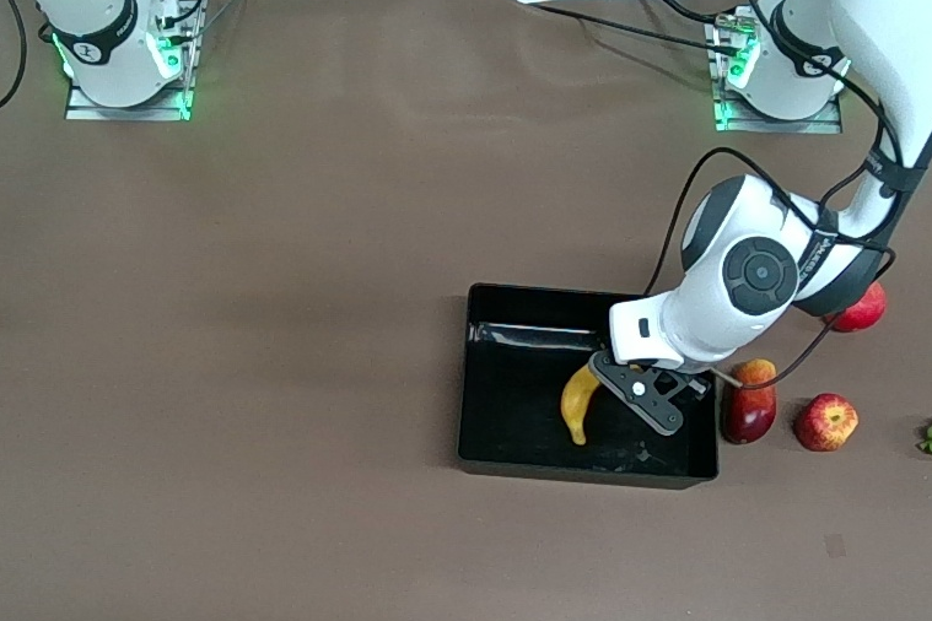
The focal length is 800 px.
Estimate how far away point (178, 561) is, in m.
1.036
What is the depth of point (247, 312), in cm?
115.5
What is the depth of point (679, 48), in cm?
129.7
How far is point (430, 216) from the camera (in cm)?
120.6
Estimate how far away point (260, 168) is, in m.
1.233
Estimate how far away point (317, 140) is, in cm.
125.1
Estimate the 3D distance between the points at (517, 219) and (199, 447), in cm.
56.7
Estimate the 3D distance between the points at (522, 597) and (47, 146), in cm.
98.9
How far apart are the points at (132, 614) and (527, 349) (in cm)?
62.8
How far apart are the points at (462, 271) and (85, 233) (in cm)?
56.5
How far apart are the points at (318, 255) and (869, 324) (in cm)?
78.2
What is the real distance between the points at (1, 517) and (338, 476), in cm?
44.5
